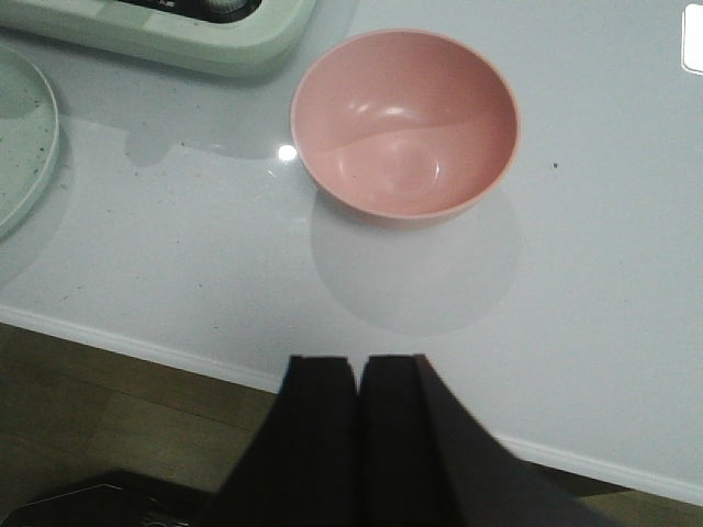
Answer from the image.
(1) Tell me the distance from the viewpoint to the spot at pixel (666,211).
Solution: ~359 millimeters
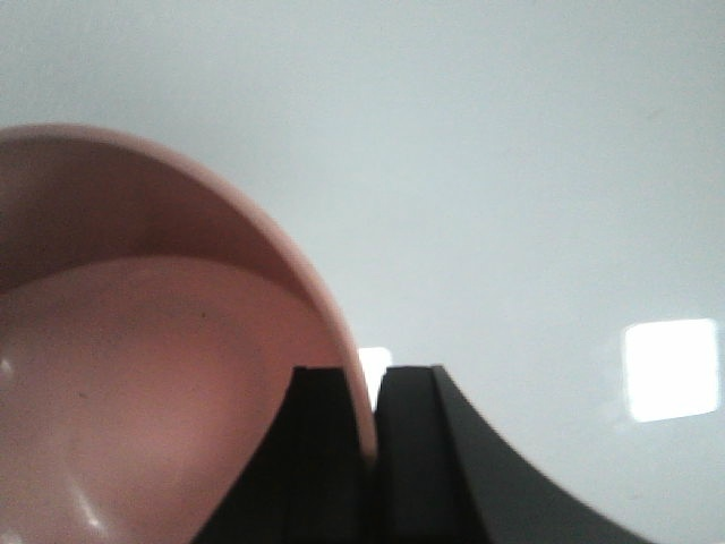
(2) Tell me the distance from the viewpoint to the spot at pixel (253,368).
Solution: ~173 millimeters
